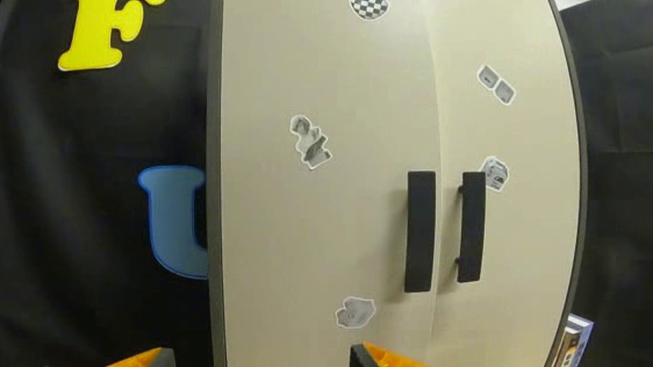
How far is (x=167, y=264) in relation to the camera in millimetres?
816

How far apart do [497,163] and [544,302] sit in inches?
9.52

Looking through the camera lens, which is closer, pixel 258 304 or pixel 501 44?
pixel 258 304

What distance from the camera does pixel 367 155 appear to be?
385 millimetres

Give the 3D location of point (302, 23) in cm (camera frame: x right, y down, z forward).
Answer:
(-2.1, -20.6, 38.7)

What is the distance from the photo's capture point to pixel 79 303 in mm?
708

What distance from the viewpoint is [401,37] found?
40.0cm

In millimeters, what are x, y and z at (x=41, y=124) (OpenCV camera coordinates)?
(-674, -161, 687)

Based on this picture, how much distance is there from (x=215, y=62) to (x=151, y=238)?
1.951 ft

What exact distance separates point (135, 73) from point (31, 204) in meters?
0.454

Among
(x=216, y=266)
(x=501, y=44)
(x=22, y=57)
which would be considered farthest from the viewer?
(x=22, y=57)

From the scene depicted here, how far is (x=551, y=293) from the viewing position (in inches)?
17.48

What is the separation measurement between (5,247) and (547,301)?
1.076 m

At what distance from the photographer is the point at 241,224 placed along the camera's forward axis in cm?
38.0

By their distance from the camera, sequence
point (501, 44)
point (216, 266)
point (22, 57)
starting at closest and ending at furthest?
point (216, 266) < point (501, 44) < point (22, 57)

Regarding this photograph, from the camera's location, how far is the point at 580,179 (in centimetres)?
44.6

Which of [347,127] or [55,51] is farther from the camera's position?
[55,51]

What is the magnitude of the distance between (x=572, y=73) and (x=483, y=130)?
0.221m

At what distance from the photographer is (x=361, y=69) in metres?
0.388

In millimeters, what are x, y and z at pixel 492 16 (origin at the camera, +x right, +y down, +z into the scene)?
(246, -260, 442)

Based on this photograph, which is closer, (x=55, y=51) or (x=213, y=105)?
(x=213, y=105)

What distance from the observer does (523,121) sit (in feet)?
1.434

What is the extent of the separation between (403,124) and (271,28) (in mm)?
192
